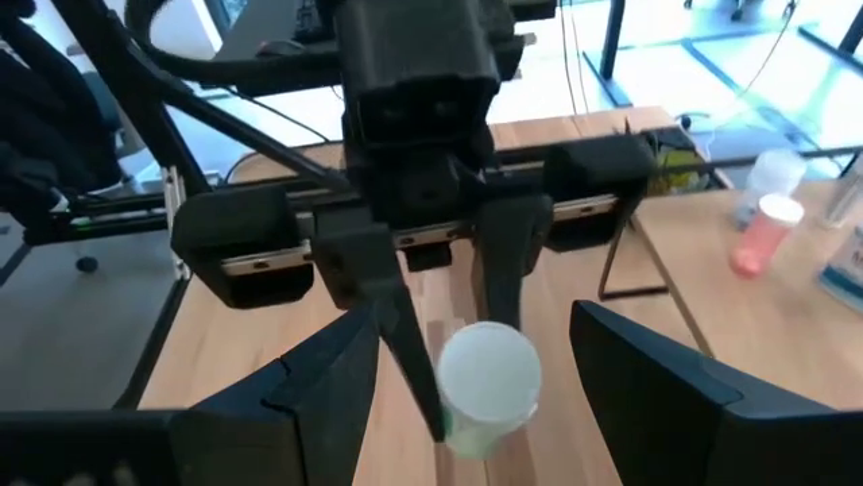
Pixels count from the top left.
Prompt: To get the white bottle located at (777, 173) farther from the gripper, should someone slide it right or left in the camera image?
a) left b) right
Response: b) right

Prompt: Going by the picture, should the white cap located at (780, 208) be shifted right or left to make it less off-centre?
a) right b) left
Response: b) left

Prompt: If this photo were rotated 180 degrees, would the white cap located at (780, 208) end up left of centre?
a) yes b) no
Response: a) yes

